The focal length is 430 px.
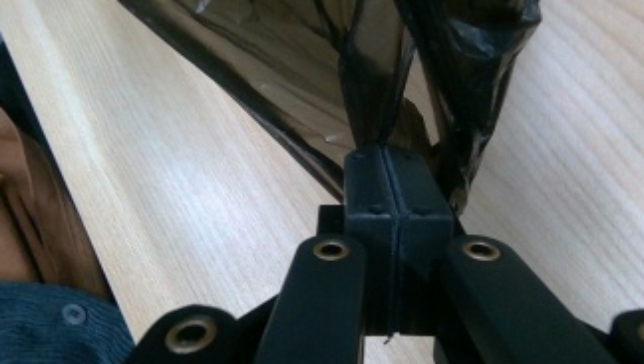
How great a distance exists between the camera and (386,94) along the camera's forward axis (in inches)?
3.85

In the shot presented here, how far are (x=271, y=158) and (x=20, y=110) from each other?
0.610 ft

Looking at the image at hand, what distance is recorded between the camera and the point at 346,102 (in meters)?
0.11

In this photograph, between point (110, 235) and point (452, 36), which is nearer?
point (452, 36)

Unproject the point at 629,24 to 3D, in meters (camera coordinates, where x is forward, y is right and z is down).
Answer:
(0.172, 0.129, -0.066)

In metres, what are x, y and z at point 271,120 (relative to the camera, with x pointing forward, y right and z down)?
(0.125, -0.014, -0.018)

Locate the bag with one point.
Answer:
[315,22]

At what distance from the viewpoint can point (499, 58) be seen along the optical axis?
3.21 inches

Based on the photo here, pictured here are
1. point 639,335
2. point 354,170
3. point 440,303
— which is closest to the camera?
point 639,335

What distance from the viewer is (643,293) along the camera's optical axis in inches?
5.90

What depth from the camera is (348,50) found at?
0.09m

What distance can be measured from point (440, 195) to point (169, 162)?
0.506 feet

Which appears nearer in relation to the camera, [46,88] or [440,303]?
[440,303]

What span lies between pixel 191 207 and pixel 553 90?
16.4 cm

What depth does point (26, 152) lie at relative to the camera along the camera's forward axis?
0.26 m

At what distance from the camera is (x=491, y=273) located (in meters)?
0.07

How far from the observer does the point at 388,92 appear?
97 millimetres

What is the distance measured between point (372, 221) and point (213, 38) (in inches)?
2.88
